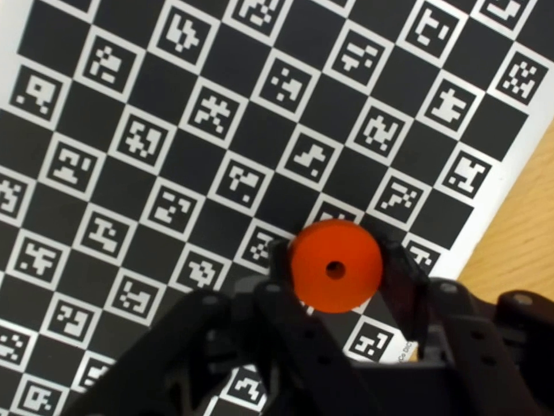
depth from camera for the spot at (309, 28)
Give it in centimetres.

15.2 centimetres

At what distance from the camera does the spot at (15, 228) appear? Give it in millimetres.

158 millimetres

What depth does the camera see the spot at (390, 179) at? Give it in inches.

6.6 inches

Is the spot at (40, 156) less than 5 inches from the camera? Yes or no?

no

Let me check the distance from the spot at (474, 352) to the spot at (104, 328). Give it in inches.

5.5 inches

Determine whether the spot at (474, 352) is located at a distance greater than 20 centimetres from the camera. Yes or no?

no

